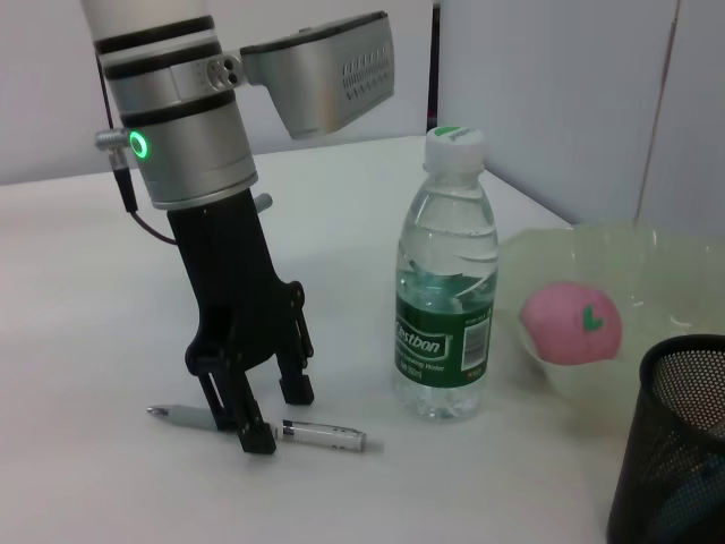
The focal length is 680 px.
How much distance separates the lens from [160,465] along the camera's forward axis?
1.312 feet

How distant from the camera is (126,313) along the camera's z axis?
0.54 meters

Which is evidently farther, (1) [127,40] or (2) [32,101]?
(2) [32,101]

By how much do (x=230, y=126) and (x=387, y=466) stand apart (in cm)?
20.9

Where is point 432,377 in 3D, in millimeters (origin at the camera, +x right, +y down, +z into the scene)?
(37, 63, 414)

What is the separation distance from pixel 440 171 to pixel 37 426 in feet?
0.96

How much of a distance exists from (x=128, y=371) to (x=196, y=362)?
134 millimetres

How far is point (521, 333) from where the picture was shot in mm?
429

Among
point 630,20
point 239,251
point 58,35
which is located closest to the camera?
point 239,251

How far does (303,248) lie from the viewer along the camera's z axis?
0.65 m

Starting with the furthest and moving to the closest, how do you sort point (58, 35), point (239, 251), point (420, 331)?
point (58, 35)
point (420, 331)
point (239, 251)

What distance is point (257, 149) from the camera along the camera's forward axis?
89.1 centimetres

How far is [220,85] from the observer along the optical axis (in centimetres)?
32.7

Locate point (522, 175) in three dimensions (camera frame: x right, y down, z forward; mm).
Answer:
(173, -112, 781)

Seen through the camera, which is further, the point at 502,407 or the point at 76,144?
the point at 76,144

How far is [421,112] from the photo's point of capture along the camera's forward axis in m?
0.94

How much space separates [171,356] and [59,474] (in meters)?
0.12

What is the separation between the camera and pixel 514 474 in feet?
1.30

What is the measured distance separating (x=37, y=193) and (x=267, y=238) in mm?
285

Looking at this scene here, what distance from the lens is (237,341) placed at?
0.36 metres

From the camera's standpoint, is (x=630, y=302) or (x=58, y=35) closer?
(x=630, y=302)

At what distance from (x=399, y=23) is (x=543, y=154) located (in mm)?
276

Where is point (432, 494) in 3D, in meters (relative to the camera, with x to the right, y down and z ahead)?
(0.034, 0.122, 0.381)
